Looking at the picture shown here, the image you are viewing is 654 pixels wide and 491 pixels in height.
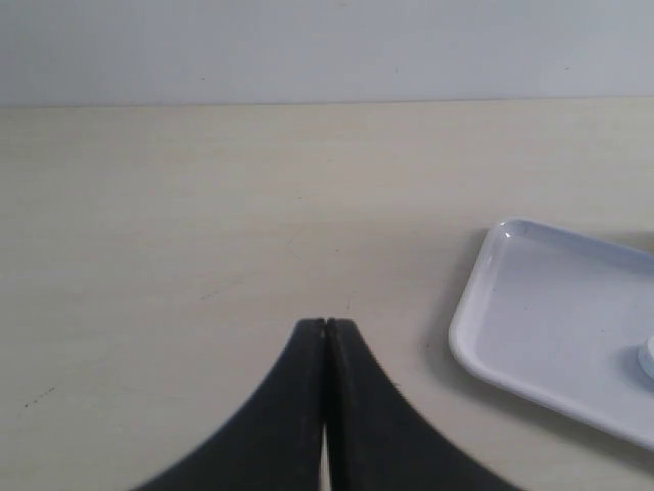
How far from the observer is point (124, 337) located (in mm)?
324

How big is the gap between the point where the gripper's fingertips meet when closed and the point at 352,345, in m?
0.020

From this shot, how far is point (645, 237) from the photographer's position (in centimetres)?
42.6

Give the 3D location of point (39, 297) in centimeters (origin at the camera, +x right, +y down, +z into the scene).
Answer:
(-19.7, 5.1, 35.1)

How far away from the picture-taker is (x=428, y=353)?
31.8cm

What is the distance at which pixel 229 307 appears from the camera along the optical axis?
1.138 ft

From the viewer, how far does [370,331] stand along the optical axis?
1.089ft

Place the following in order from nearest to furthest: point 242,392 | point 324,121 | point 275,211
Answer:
point 242,392, point 275,211, point 324,121

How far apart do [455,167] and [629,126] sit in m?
0.260

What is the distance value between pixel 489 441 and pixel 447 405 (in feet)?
0.093

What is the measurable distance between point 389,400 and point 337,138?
0.497 m

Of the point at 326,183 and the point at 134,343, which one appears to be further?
the point at 326,183

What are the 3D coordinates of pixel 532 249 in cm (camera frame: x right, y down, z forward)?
(16.7, 2.1, 40.6)

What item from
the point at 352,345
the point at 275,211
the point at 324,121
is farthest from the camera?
the point at 324,121

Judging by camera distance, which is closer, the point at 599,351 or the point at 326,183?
the point at 599,351

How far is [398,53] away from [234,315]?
16.67 inches

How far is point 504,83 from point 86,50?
516mm

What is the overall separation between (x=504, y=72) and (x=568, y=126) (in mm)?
113

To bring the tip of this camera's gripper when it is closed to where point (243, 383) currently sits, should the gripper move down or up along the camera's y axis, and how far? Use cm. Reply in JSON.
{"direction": "down", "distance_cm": 6.3}

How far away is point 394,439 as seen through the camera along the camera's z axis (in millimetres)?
70

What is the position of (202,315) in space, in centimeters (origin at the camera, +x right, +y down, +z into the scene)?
(-8.3, 6.3, 34.0)

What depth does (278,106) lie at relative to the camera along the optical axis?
0.630 m

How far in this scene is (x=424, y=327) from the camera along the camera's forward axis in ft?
1.101

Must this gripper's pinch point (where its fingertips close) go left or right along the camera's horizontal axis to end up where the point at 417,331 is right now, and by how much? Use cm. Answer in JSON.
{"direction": "right", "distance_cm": 5.9}

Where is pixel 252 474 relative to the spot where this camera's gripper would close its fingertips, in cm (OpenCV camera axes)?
(-1.0, -0.2, -5.9)

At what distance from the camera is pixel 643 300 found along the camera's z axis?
1.187ft

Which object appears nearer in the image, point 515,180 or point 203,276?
point 203,276
